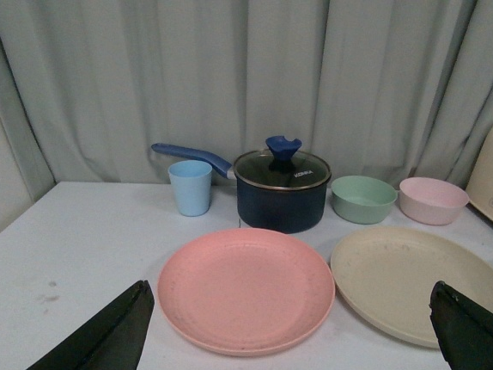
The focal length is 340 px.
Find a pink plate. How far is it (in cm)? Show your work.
Pixel: (245, 287)
Endpoints: (157, 292), (334, 292)
Size in the image = 334 - 157 = 177 px
True size ≈ 22.2 cm
Distance from the camera = focal length * true size / size in the image = 340 * 22.2 / 177 = 42.6 cm
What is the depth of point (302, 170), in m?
0.575
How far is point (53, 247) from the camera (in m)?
0.551
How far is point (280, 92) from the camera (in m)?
0.604
